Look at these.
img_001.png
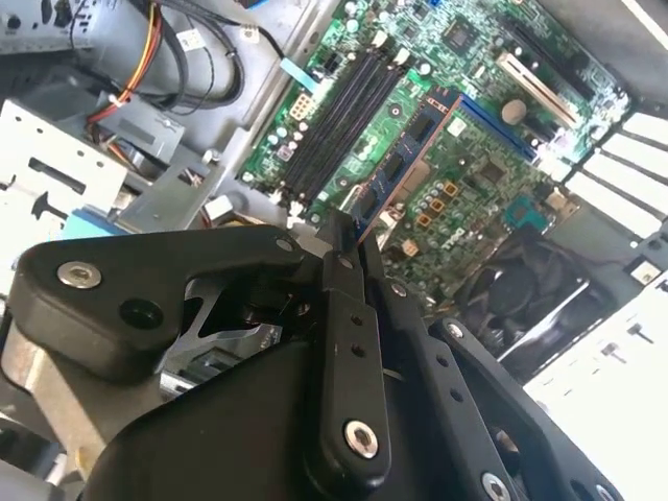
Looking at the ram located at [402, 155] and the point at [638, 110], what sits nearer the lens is the ram located at [402, 155].
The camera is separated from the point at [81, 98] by 29.9 centimeters.
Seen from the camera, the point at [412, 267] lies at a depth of 41.4 centimeters.
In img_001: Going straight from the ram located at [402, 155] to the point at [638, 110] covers 31.7 centimeters.
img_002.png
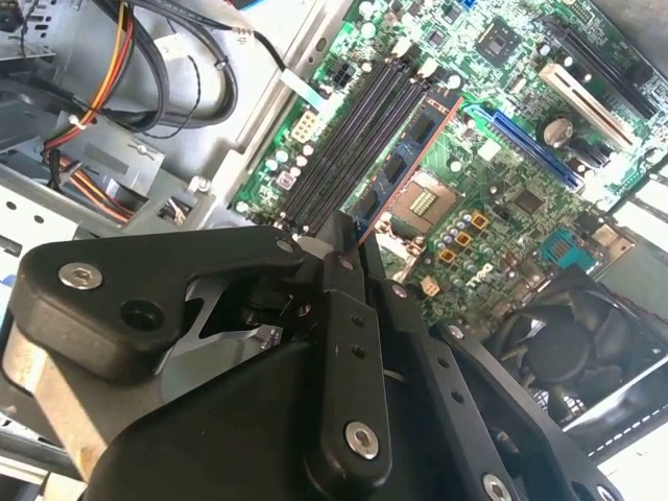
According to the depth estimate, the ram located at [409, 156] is 14.8 centimeters from the camera.
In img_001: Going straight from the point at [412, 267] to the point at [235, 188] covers 18.8 centimeters.
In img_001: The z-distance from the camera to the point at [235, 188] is 38.3 centimeters.
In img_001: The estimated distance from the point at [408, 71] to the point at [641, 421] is 56.9 centimeters.
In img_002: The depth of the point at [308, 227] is 31.5 centimeters.
